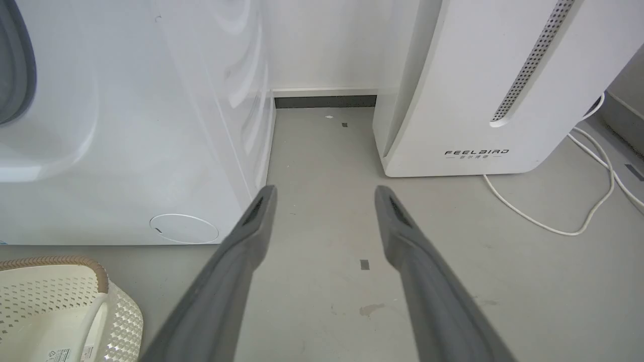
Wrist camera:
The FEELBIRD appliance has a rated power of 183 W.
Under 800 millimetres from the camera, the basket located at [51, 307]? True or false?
True

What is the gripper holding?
The gripper isn't holding anything.

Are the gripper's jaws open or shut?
The gripper's jaws are open.

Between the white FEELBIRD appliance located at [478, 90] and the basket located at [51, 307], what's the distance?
826 millimetres

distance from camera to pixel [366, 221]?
556 millimetres

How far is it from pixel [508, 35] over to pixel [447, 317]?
447 millimetres

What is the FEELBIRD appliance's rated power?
Its rated power is 183 W.

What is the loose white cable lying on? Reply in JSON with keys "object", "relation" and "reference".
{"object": "white cable", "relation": "on", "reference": "floor"}

